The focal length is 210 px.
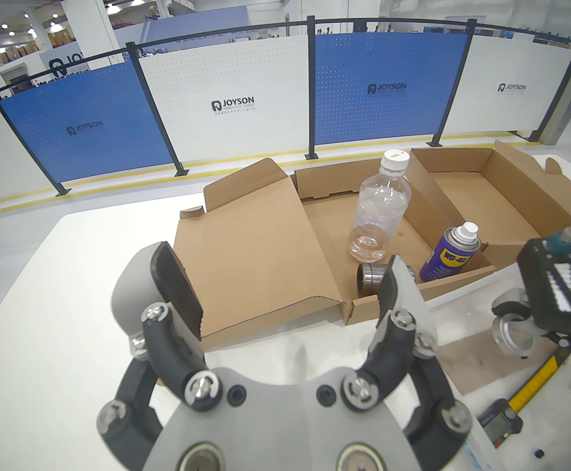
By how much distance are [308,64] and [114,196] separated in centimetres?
222.7

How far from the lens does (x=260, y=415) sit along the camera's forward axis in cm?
5.3

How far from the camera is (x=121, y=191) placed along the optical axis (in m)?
2.179

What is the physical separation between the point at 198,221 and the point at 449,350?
19.07 inches

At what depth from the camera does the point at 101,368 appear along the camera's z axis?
28.6cm

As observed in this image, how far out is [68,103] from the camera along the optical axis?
5.695ft

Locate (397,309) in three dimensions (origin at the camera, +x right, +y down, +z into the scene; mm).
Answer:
(47, 27, 85)

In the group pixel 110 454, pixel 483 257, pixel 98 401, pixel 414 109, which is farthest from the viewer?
pixel 414 109

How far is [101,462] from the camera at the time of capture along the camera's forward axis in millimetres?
211

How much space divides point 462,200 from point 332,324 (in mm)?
426

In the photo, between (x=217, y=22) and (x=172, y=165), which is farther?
(x=172, y=165)

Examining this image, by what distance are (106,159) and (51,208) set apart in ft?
2.710

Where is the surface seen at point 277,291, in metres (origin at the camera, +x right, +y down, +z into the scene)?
(-0.004, 0.064, 0.289)

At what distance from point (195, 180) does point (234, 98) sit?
0.854m

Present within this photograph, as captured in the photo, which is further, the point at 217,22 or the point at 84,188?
the point at 84,188

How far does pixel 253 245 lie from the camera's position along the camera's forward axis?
36.2cm

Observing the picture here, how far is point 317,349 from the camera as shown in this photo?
28.4 cm

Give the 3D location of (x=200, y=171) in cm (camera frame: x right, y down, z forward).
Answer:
(-84.7, -77.0, 225.4)

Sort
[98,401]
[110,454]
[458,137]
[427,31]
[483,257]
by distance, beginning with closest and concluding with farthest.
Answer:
1. [110,454]
2. [98,401]
3. [483,257]
4. [427,31]
5. [458,137]

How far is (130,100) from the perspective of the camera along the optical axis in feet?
5.914

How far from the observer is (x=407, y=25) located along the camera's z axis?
1653 millimetres

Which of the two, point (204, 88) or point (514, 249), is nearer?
point (514, 249)

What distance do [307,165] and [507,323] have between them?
2.135 metres
